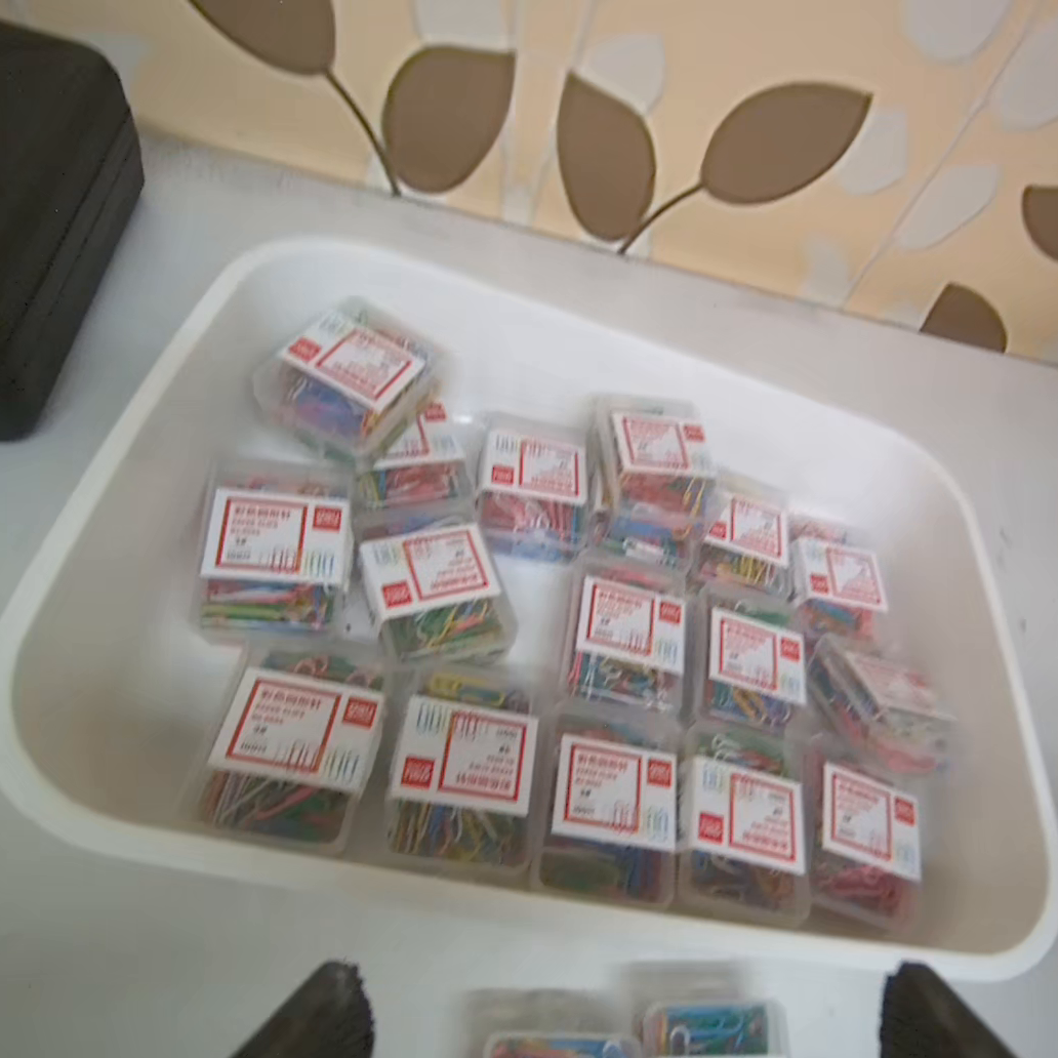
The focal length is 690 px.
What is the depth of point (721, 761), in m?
0.28
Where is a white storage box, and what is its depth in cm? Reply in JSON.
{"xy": [100, 689], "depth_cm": 21.9}
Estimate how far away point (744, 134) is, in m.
0.46
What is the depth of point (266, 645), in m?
0.25
